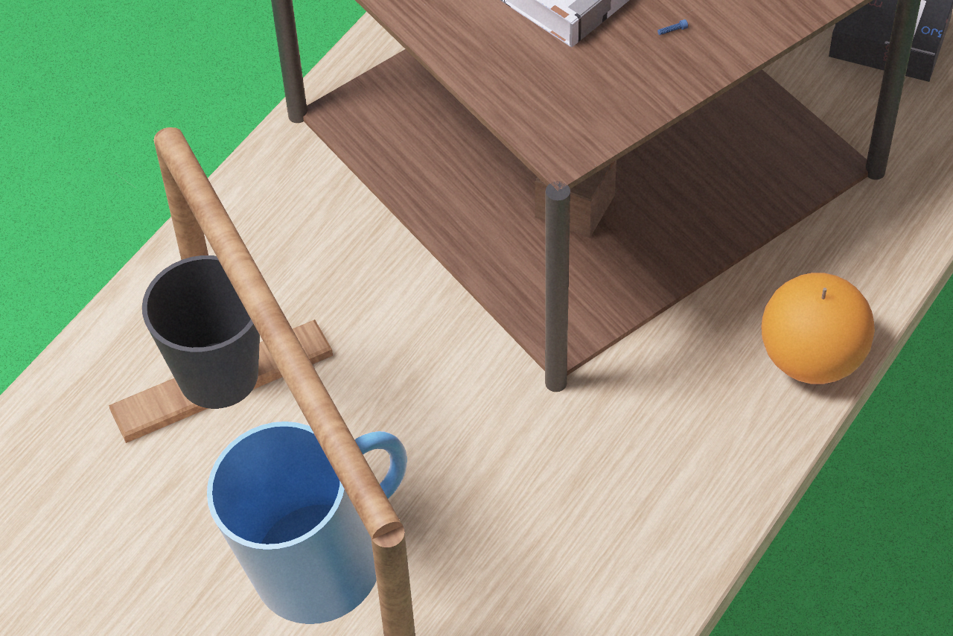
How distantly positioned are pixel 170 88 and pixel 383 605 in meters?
1.450

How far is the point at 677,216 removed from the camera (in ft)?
5.167

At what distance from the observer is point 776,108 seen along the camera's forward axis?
163.5 cm

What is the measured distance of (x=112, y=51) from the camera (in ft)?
8.386

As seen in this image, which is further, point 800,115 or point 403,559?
point 800,115

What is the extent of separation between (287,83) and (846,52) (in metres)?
0.441

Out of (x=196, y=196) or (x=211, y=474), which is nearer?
(x=211, y=474)

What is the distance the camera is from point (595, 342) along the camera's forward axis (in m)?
1.509

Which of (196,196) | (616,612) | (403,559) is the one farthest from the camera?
(616,612)

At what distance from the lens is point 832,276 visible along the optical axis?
1464 mm

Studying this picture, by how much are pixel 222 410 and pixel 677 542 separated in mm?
335

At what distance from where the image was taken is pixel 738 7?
1.410 m

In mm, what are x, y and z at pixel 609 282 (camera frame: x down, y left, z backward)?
(-26, -98, -1540)

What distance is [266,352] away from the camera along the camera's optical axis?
150.4 cm

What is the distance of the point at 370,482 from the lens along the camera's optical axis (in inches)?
44.38

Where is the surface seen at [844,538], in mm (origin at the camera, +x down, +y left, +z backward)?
(224, -375, -2135)

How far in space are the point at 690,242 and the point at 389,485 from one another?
42.2 cm
